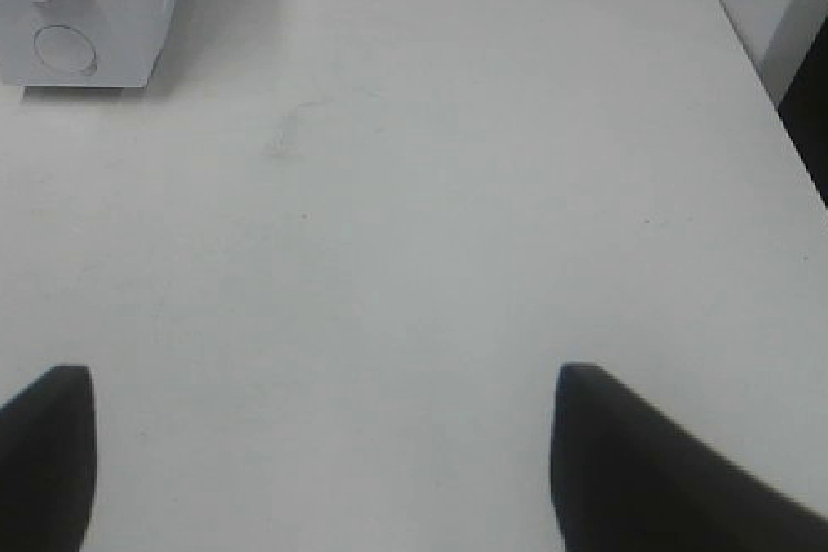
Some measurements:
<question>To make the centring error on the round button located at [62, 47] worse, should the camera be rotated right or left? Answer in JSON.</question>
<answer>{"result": "right"}</answer>
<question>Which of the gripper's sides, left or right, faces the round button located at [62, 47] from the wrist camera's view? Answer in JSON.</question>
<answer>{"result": "left"}</answer>
